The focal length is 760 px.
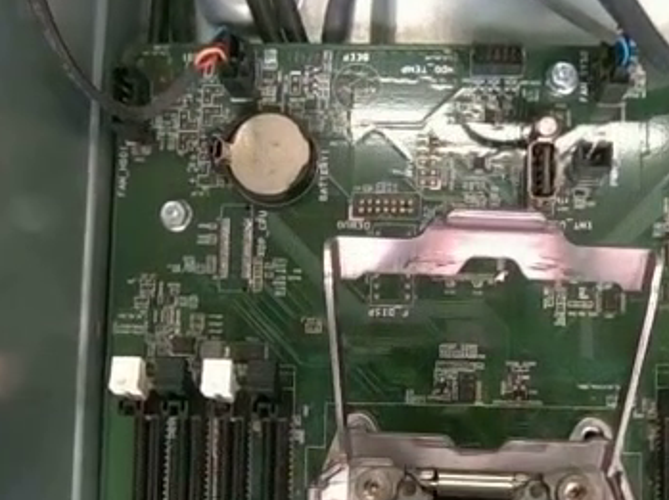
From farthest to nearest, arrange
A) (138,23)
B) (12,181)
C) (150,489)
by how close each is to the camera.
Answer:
(138,23) > (150,489) > (12,181)

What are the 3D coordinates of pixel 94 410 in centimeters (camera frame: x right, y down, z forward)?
(-5.7, 3.9, 18.8)

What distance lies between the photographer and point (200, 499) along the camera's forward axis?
0.181 meters

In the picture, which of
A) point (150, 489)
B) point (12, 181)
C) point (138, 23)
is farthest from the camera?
point (138, 23)

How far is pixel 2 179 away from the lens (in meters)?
0.159

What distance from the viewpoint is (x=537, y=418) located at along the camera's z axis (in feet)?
0.569

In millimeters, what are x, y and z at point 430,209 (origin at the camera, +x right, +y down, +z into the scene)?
(24, -10, 187)

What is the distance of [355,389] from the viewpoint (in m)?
0.182

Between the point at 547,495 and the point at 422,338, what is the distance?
0.047 meters

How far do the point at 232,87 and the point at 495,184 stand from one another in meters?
0.067

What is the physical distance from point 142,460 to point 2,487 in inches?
1.41

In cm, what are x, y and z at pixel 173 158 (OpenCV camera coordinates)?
(-3.9, -2.2, 19.9)

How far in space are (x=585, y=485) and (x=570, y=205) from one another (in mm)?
67

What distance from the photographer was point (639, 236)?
0.582 feet

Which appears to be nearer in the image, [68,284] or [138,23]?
[68,284]

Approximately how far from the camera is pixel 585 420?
0.561ft

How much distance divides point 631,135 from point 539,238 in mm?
68

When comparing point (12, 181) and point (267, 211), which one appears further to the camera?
point (267, 211)

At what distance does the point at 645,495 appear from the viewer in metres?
0.165

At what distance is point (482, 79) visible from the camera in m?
0.191

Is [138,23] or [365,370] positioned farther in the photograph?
[138,23]

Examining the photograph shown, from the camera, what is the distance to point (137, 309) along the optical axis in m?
0.193

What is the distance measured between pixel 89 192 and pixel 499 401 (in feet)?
0.361
